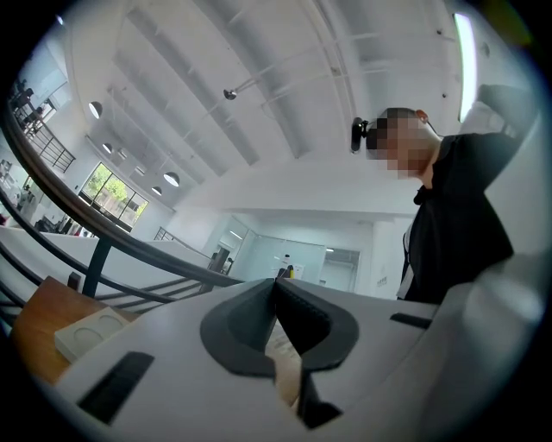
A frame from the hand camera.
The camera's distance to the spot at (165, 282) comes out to 179 cm.
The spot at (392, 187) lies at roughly 155 cm from the camera.
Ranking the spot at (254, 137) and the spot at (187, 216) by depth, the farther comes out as the spot at (187, 216).
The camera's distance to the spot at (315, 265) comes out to 370 cm.
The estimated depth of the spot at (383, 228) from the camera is 217 cm.
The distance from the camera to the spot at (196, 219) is 450 cm.
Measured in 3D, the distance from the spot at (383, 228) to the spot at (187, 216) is 670 cm.
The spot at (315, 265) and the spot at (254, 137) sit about 402 cm from each other.
